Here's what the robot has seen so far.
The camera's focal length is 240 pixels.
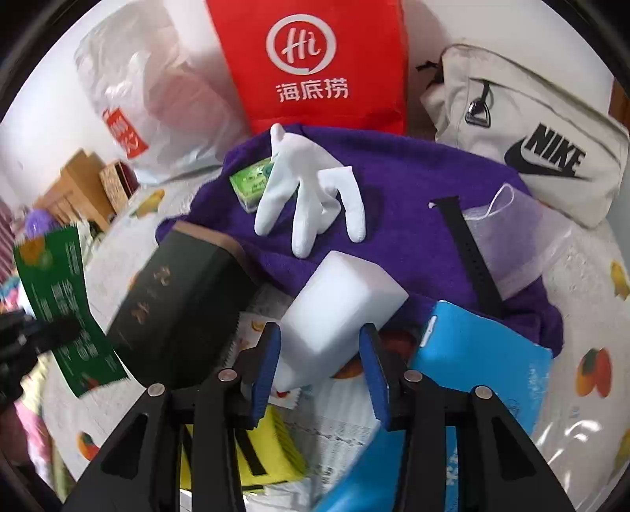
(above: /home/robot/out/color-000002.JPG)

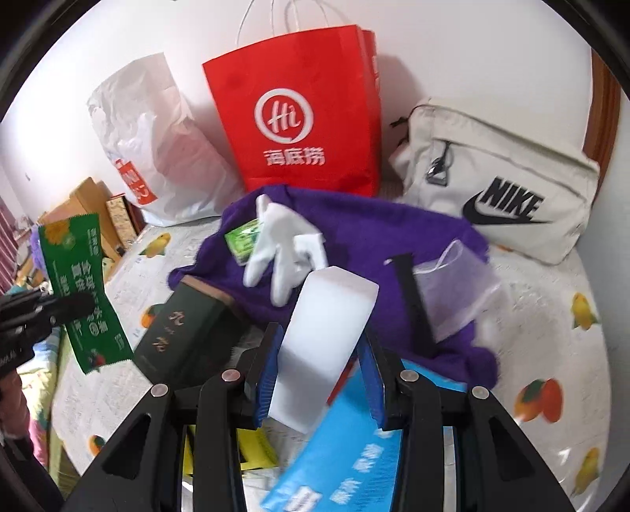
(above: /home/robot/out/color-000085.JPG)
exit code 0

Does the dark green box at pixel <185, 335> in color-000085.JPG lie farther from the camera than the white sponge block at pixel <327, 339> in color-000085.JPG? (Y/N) Y
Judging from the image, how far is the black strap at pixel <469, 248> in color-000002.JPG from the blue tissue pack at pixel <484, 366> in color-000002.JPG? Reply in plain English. The distance of the black strap at pixel <469, 248> in color-000002.JPG from the blue tissue pack at pixel <484, 366> in color-000002.JPG is about 12.6 cm.
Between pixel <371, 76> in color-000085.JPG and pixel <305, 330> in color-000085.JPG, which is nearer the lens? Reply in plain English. Depth-wise, of pixel <305, 330> in color-000085.JPG and pixel <371, 76> in color-000085.JPG, the nearer is pixel <305, 330> in color-000085.JPG.
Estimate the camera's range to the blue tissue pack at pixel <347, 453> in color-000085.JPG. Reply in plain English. The blue tissue pack at pixel <347, 453> in color-000085.JPG has a depth from the camera of 12.6 cm.
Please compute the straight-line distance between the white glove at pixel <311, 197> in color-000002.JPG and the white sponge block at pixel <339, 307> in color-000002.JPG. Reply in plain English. The distance from the white glove at pixel <311, 197> in color-000002.JPG to the white sponge block at pixel <339, 307> in color-000002.JPG is 12.3 cm.
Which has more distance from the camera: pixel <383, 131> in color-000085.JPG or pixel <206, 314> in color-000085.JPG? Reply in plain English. Of pixel <206, 314> in color-000085.JPG and pixel <383, 131> in color-000085.JPG, the more distant from the viewpoint is pixel <383, 131> in color-000085.JPG.
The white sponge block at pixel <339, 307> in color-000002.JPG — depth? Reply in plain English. The camera depth at the white sponge block at pixel <339, 307> in color-000002.JPG is 10.7 cm.
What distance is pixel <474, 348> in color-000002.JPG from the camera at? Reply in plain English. Measured from the camera, pixel <474, 348> in color-000002.JPG is 9.8 cm away.
